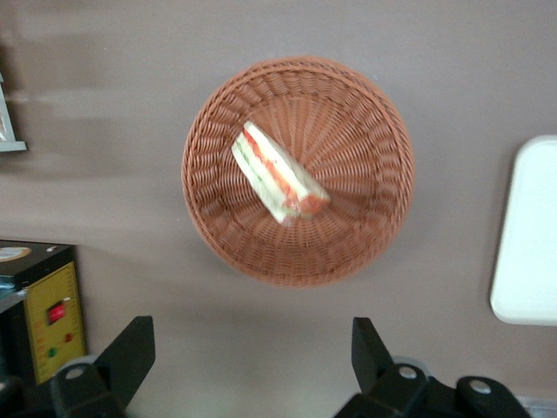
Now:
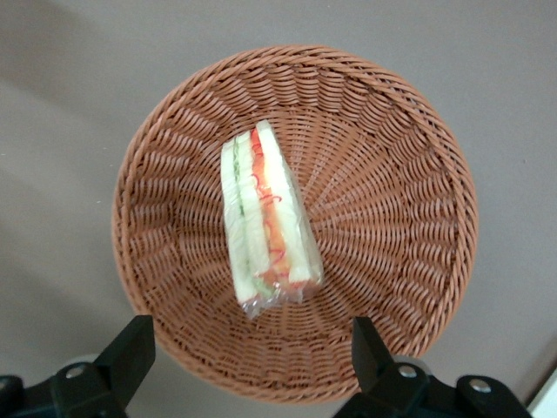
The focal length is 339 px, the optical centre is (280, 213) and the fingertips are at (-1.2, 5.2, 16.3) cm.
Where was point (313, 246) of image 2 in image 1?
[311, 178]
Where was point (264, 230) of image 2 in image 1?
[275, 181]
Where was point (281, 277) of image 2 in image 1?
[294, 200]
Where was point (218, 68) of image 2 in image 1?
[206, 107]
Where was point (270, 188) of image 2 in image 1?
[268, 158]
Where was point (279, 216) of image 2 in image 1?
[279, 170]
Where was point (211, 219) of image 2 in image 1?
[247, 194]
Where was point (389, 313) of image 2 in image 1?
[382, 197]
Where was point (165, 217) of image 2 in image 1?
[221, 207]
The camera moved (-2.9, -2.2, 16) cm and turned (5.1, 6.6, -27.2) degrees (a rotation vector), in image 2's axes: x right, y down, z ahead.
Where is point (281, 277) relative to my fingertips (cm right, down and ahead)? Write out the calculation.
Same point in image 1: (294, 200)
Lens distortion: small
Corrected for the turn = (294, 200) rotated by (-5.1, -6.6, 27.2) degrees = (254, 228)
Shift in y = 228 − 277 = -49 px
Pixels from centre = 228 − 213 = 15 px
Depth = (focal length × move down − pixels from centre × move ahead) ÷ shift = (339 × (-2.2) − 15 × 16) ÷ (-49) = (-745.8 − 240) ÷ (-49) = -985.8 ÷ (-49) = 20.1 cm
Right of the camera = (x − centre x) × depth ÷ focal length = (281 − 280) × 20.1 ÷ 339 = 0.1 cm
Down from the camera = (y − centre y) × depth ÷ focal length = (277 − 213) × 20.1 ÷ 339 = 3.8 cm
Offset = (right, down, depth) − fingertips = (0.1, 3.8, 20.1) − (-1.2, 5.2, 16.3) = (1.3, -1.4, 3.8) cm
Would the fingertips close on that exact spot? no
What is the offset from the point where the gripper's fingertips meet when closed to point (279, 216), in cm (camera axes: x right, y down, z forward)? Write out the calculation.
Same point in image 1: (279, 170)
Lens distortion: small
Corrected for the turn = (279, 170) rotated by (-5.1, -6.6, 27.2) degrees = (254, 194)
Shift in x = 254 − 279 = -25 px
Pixels from centre = 254 − 280 = -26 px
Depth = (focal length × move right − pixels from centre × move ahead) ÷ shift = (339 × (-2.9) − (-26) × 16) ÷ (-25) = (-983.1 − (-416)) ÷ (-25) = -567.1 ÷ (-25) = 22.7 cm
Right of the camera = (x − centre x) × depth ÷ focal length = (279 − 280) × 22.7 ÷ 339 = -0.1 cm
Down from the camera = (y − centre y) × depth ÷ focal length = (216 − 213) × 22.7 ÷ 339 = 0.2 cm
Offset = (right, down, depth) − fingertips = (-0.1, 0.2, 22.7) − (-1.2, 5.2, 16.3) = (1.1, -5.0, 6.4) cm
Would the fingertips close on that exact spot? no
